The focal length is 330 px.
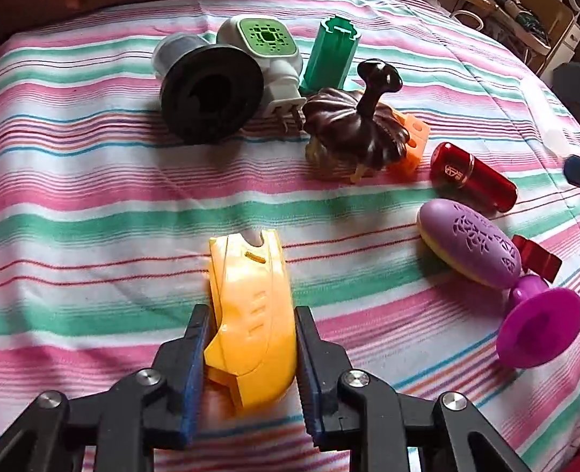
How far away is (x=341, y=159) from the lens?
0.560 feet

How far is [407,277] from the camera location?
0.165 meters

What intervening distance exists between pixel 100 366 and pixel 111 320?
20mm

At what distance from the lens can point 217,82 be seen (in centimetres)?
15.8

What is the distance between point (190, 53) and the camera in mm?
138

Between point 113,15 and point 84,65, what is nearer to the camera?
point 84,65

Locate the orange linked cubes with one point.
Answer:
(411, 142)

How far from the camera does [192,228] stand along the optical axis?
149mm

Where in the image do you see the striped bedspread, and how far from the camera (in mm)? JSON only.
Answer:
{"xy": [65, 185], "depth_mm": 142}

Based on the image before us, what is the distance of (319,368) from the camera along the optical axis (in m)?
0.086

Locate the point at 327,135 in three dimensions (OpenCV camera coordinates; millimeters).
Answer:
(20, -52, 166)

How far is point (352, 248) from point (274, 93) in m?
0.104

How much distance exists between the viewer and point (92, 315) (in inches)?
4.55

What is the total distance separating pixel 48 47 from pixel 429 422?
344 mm

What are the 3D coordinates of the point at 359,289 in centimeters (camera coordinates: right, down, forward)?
(3.4, 2.5, 15.4)

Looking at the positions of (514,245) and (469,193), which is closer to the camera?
(514,245)

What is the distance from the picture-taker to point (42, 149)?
0.466 ft

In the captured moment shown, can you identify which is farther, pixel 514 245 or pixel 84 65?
pixel 84 65

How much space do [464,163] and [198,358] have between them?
19.9 cm
